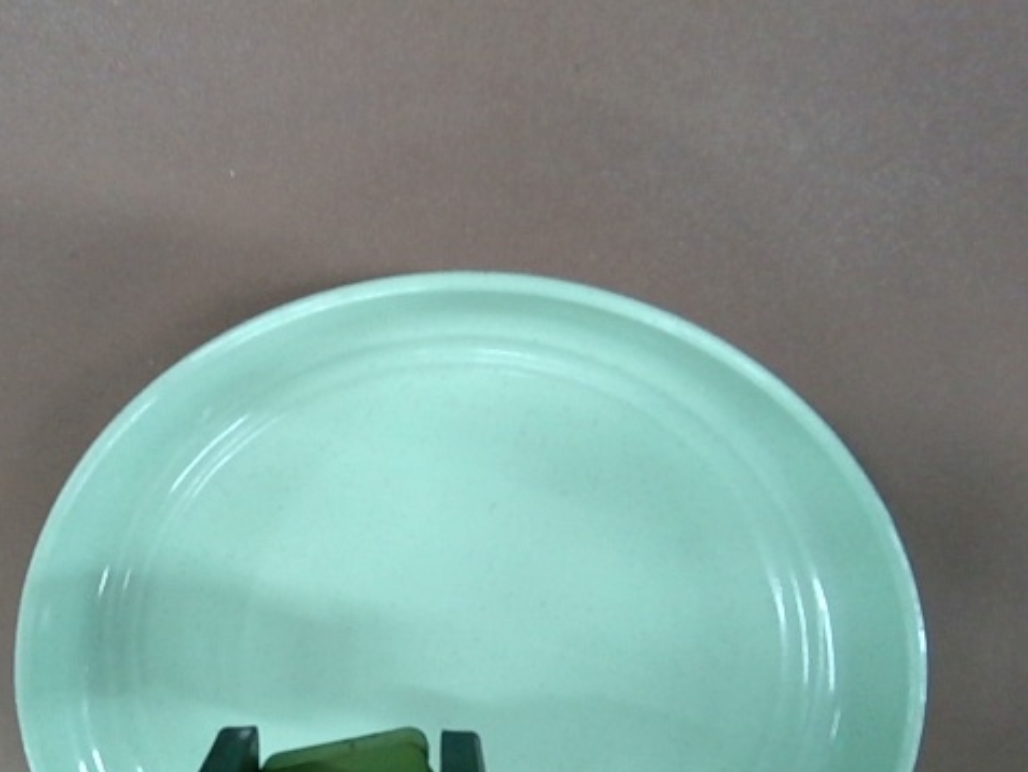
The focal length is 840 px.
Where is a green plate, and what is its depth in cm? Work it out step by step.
Location: (514, 509)
Endpoints: (42, 535), (922, 634)
Span in the image = sqrt((922 - 42)**2 + (634 - 535)**2) = 886 px
Physical span ~ 18.2 cm
Distance from the camera = focal length * physical span / span in the image = 840 * 18.2 / 886 = 17.3 cm
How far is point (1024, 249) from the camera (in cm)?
17.2
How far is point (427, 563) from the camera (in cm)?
19.5
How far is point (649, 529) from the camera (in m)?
0.19
